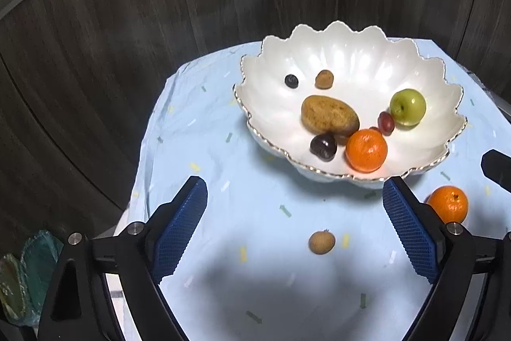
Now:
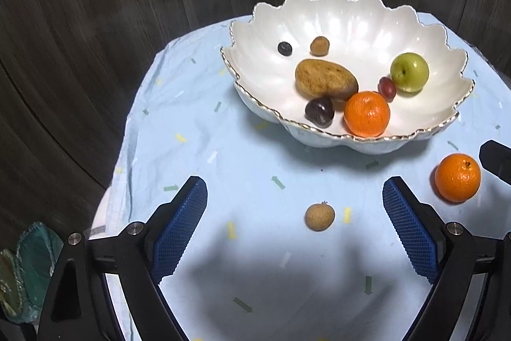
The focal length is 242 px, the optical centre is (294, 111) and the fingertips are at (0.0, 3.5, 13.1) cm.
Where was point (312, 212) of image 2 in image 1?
[315, 238]
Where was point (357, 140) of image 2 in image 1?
[356, 179]
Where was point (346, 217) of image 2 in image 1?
[345, 243]
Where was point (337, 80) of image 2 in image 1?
[340, 118]
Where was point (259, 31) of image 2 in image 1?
[267, 65]
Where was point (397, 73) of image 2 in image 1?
[396, 109]
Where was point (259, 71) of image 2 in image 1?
[267, 105]
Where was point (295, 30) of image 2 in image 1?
[302, 63]
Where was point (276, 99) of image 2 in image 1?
[283, 132]
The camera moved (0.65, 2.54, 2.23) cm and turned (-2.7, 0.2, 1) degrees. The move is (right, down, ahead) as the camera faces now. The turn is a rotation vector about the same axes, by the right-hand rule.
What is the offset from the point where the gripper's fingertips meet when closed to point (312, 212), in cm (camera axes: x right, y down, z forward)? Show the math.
In image 1: (315, 238)
Lens distortion: too large to triangulate
Depth by eye ≈ 17.3 cm
Right of the camera ≈ 1.4 cm
Down from the camera ≈ 7.7 cm
Offset = (right, down, depth) − fingertips = (1.4, 7.7, 17.3) − (0.0, 3.5, 13.1) = (1.4, 4.2, 4.2) cm
Between the fingers? no
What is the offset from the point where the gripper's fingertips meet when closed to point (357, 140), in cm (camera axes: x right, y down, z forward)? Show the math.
In image 1: (356, 179)
Lens distortion: too large to triangulate
Depth by eye ≈ 16.7 cm
Right of the camera ≈ 4.5 cm
Down from the camera ≈ 2.1 cm
Offset = (right, down, depth) − fingertips = (4.5, 2.1, 16.7) − (0.0, 3.5, 13.1) = (4.5, -1.4, 3.6) cm
Between the fingers? no
